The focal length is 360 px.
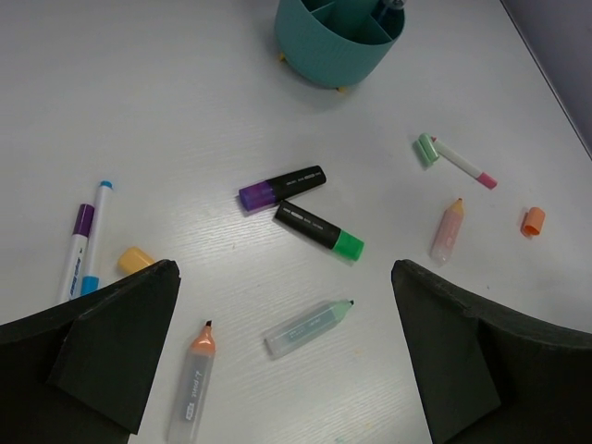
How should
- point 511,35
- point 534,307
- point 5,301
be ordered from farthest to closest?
1. point 511,35
2. point 534,307
3. point 5,301

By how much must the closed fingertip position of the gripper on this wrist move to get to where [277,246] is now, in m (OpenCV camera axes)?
(-0.017, 0.004, 0.236)

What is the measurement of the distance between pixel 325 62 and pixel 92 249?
12.56 inches

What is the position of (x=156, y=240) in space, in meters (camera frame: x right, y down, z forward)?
(-0.136, 0.012, 0.345)

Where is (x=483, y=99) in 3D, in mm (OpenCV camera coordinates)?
(305, -211, 591)

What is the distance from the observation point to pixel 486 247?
489 mm

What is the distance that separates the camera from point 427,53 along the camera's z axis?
580mm

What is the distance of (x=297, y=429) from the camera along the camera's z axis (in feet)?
1.098

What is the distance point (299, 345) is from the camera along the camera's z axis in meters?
0.358

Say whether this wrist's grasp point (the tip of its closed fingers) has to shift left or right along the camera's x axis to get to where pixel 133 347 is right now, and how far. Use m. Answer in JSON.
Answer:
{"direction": "left", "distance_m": 0.045}

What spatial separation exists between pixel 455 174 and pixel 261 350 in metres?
0.364

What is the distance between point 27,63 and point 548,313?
68.5cm

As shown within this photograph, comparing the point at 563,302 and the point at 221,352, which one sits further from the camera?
the point at 563,302

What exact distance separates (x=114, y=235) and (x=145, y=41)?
0.233 meters

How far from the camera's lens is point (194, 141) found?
0.391 meters

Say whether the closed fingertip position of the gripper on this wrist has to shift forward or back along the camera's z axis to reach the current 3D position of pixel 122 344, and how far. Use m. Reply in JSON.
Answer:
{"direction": "back", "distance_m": 0.045}

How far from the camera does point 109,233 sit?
33.2 cm

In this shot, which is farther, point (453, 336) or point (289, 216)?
point (289, 216)

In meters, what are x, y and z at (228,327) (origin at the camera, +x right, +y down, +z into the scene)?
(-0.067, 0.095, 0.342)

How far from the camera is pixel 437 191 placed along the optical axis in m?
0.490

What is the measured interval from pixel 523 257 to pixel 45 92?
2.011 feet

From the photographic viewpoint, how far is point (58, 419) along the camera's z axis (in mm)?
78

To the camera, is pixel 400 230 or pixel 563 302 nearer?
pixel 400 230

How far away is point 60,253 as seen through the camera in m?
0.313

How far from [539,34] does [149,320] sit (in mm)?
902

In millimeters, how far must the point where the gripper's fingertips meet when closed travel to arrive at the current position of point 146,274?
53

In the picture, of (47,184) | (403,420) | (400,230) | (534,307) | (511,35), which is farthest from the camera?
(511,35)
